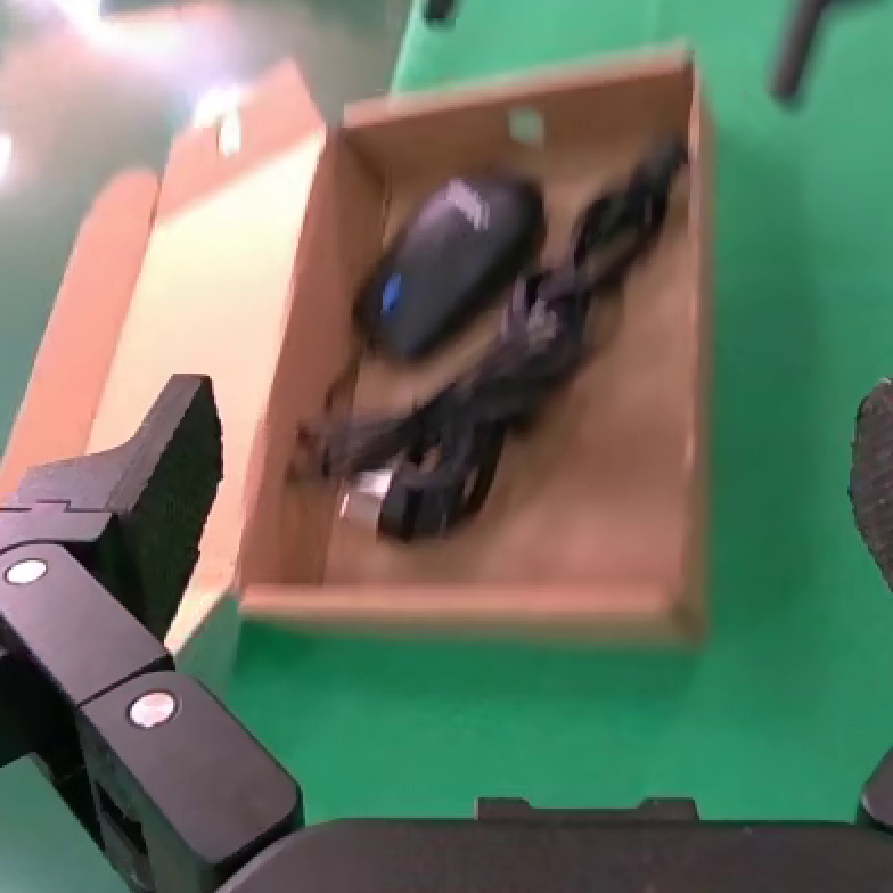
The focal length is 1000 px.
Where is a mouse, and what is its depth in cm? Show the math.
Position in the image: (449, 256)
Opposite edges: (366, 341), (527, 180)
Apparent size = sqrt((527 - 366)^2 + (341 - 180)^2) = 228 px
Real size ≈ 10.5 cm
Depth = focal length * real size / apparent size = 1000 * 10.5 / 228 = 46.1 cm
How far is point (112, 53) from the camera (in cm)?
68.1
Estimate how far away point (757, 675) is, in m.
0.351
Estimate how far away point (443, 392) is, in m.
0.405
